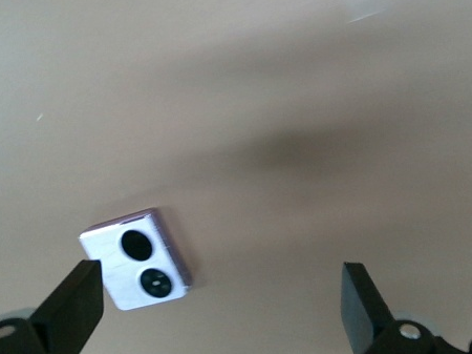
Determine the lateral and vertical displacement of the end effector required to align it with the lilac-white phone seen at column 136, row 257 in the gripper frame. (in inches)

It's 3 in to the left and 3 in down in the gripper's frame.

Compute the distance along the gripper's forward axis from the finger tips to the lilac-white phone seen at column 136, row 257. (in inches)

It's 7 in.

